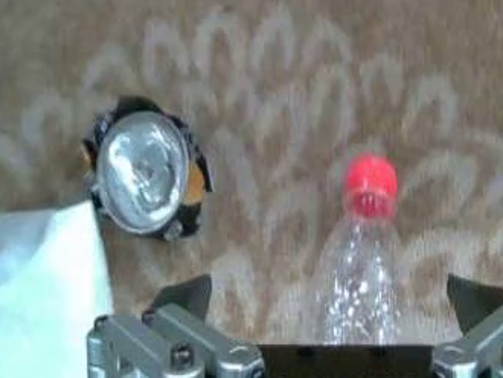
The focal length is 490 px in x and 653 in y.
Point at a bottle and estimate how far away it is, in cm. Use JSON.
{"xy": [369, 232], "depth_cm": 29.2}
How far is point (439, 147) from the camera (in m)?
0.349
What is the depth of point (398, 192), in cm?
33.3
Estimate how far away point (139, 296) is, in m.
0.297
